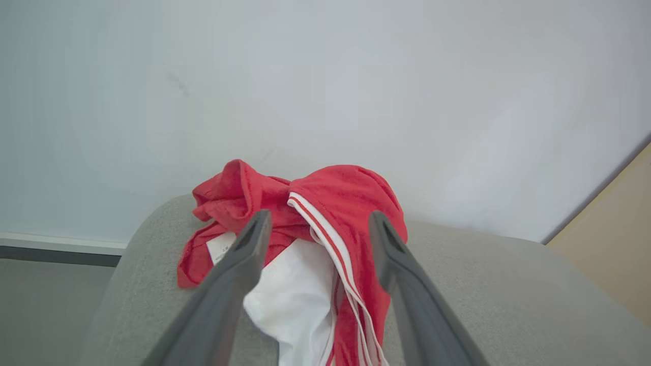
Say whether point (515, 48) sits closer to the lens than point (91, 77) does. (Y/N) N
Point (515, 48) from point (374, 59), distance? Report lengths in millimeters. roughly 287 mm
checking depth order, point (590, 58) or point (147, 158) nearer the camera? point (147, 158)
